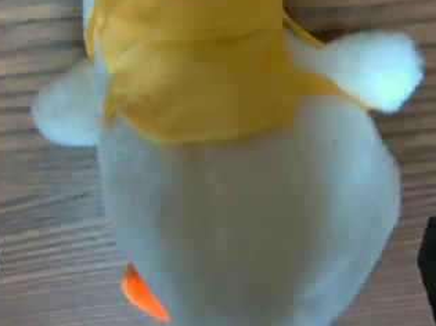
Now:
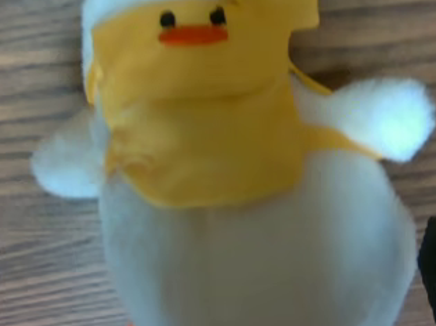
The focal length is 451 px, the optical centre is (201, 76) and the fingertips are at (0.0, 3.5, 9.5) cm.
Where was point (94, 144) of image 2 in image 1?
[93, 92]
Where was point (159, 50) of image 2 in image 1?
out of view
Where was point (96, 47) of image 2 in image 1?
out of view
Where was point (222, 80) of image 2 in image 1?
[219, 23]
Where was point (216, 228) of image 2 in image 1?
[212, 161]
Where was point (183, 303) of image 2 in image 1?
[179, 231]
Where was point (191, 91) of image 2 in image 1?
[189, 34]
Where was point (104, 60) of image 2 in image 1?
[105, 5]
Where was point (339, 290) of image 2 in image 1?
[327, 226]
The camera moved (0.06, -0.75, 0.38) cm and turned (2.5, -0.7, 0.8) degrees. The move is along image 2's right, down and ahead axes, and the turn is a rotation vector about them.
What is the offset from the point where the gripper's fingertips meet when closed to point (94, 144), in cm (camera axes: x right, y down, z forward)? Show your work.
In image 1: (93, 92)
Lens distortion: small
Without the rotation = (93, 92) rotated by (-2.5, 0.7, -0.8) degrees = (99, 113)
Parallax in y = 113 − 144 = -31 px
Pixels from centre = 113 − 76 = 37 px
Depth = (focal length × move down − pixels from centre × move ahead) / parallax = (451 × (-0.75) − 37 × 0.38) / (-31) = (-338.25 − 14.06) / (-31) = -352.31 / (-31) = 11.4 cm
Right of the camera = (x − centre x) × depth / focal length = (94 − 201) × 11.4 / 451 = -2.7 cm
Down from the camera = (y − centre y) × depth / focal length = (144 − 76) × 11.4 / 451 = 1.7 cm
Offset = (right, down, depth) − fingertips = (-2.7, 1.7, 11.4) − (0.0, 3.5, 9.5) = (-2.7, -1.8, 1.9) cm
Is that point where the fingertips would close? no
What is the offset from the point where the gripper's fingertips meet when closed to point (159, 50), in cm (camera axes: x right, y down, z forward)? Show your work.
In image 1: out of view, so can't triangulate
Depth ≈ 8.7 cm
Right of the camera = (x − centre x) × depth / focal length = (159 − 201) × 8.7 / 451 = -0.8 cm
Down from the camera = (y − centre y) × depth / focal length = (50 − 76) × 8.7 / 451 = -0.5 cm
Offset = (right, down, depth) − fingertips = (-0.8, -0.5, 8.7) − (0.0, 3.5, 9.5) = (-0.8, -4.0, -0.8) cm
Is that point where the fingertips would close? no
